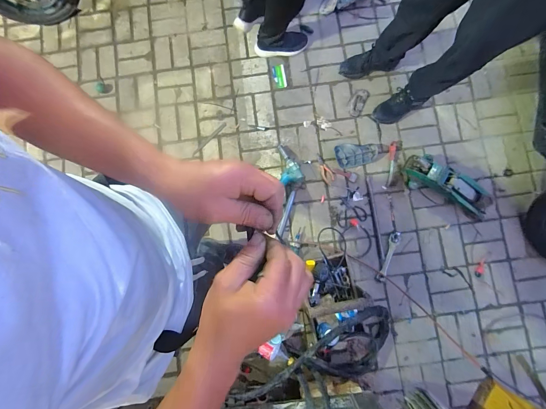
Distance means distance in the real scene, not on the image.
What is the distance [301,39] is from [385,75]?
46.2cm

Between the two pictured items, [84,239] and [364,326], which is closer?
[84,239]

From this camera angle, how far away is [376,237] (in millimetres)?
1249

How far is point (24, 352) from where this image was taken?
7.03 inches

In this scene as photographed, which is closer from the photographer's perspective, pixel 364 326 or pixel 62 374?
pixel 62 374

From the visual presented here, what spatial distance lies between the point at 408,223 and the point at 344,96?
68.8cm

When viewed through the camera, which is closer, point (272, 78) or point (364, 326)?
point (364, 326)

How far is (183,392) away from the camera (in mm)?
236

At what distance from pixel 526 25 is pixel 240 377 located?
1541 mm

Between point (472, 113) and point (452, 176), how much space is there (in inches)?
16.59

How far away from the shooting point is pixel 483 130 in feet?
4.200

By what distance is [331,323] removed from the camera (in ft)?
3.623

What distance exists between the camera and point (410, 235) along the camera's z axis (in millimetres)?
1248

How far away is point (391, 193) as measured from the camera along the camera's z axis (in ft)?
4.140

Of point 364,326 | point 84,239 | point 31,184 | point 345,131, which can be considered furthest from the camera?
point 345,131

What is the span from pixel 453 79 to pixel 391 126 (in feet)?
1.137

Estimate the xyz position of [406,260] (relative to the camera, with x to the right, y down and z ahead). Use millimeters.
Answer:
(624, 262, 1244)

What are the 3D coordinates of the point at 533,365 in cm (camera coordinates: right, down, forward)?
(111.6, 69.0, 114.2)

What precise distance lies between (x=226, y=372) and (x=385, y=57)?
137.2 cm

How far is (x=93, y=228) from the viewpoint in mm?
271

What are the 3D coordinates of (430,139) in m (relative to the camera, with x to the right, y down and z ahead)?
(0.756, -0.312, 1.283)

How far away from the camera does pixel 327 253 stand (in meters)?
1.213

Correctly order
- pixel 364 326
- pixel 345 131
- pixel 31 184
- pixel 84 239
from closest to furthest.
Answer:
pixel 31 184
pixel 84 239
pixel 364 326
pixel 345 131
